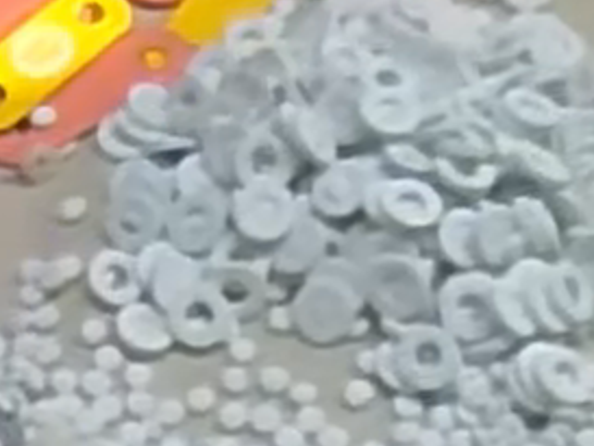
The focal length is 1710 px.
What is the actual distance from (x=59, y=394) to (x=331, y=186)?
3.54 inches

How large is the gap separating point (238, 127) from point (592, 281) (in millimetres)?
99

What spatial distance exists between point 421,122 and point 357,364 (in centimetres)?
6.6

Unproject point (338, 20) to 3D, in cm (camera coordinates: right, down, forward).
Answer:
(1.2, -5.8, 49.7)

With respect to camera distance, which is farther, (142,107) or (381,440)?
(142,107)

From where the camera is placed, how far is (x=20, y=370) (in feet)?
1.412

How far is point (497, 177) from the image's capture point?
447mm

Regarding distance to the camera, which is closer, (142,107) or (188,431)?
(188,431)

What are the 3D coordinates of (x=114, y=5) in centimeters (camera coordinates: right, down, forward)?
(-5.4, -6.4, 50.2)

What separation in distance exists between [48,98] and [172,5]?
5.3cm

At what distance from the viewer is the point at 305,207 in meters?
0.449

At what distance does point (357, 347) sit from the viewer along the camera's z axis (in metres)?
0.440

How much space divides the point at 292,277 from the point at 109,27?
10.3 cm

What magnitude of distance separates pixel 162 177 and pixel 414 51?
0.079m

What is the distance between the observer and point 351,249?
446mm

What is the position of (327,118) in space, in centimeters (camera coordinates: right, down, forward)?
(0.8, -2.8, 45.6)

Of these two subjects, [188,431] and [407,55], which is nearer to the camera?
[188,431]

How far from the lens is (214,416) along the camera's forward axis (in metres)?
0.427

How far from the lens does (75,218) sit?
462 millimetres

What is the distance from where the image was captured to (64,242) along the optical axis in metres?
0.457

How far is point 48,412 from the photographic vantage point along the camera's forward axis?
0.421 m
